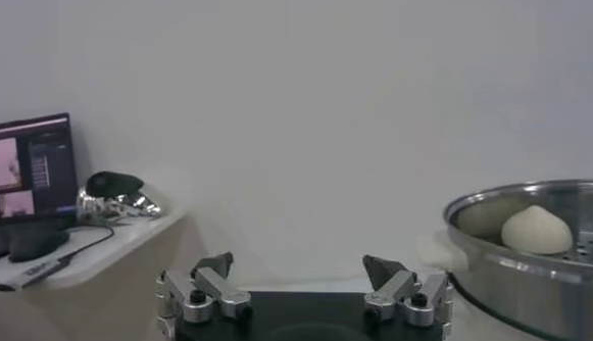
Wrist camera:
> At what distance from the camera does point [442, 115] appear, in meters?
0.690 meters
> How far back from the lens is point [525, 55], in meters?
0.657 meters
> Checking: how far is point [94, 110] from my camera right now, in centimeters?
77.9 centimeters
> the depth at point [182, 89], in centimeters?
74.7 centimeters
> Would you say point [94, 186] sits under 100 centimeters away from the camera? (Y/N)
Y
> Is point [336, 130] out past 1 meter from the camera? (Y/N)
N
